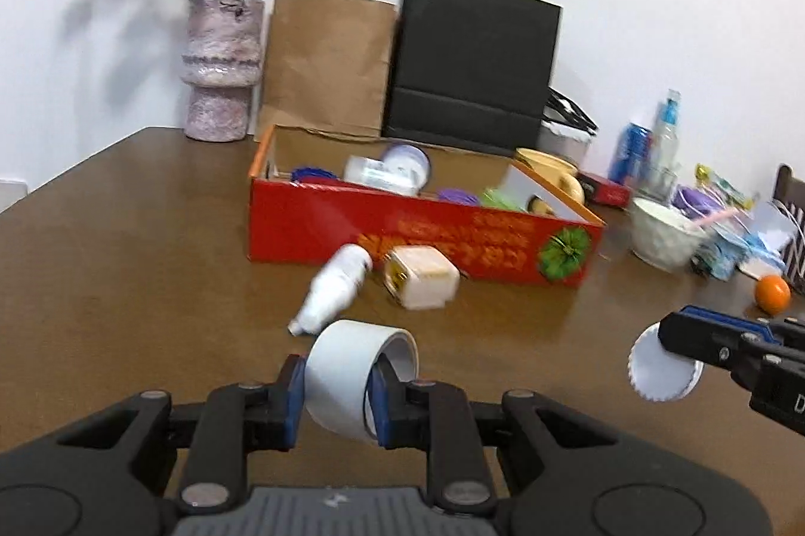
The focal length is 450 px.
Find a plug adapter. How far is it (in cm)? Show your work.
Pixel: (420, 278)
Edge pixels: (384, 278), (460, 278)
Size in the image = 460 - 384 = 76 px
Actual size: about 5.8 cm
Distance = focal length * actual size / size in the image = 450 * 5.8 / 76 = 34.3 cm
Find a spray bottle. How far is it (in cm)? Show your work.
Pixel: (334, 290)
Edge pixels: (311, 281), (350, 305)
Size in the image = sqrt((350 - 311)^2 + (305 - 281)^2) = 46 px
Actual size: about 3.1 cm
Distance = focal length * actual size / size in the image = 450 * 3.1 / 46 = 30.3 cm
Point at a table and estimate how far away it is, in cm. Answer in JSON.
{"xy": [71, 263], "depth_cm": 31.8}
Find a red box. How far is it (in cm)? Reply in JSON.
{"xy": [400, 230], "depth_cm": 35.5}
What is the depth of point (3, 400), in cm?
18.5
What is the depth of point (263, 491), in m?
0.060
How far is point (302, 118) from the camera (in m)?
0.706
